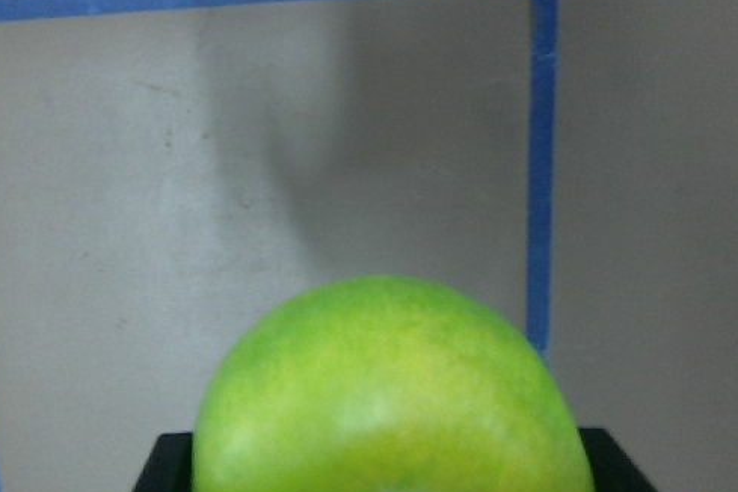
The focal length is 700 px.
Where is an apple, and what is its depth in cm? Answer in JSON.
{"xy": [382, 421], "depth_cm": 11.9}
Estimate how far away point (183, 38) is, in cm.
26.5
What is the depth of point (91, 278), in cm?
28.6
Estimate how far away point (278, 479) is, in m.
0.120
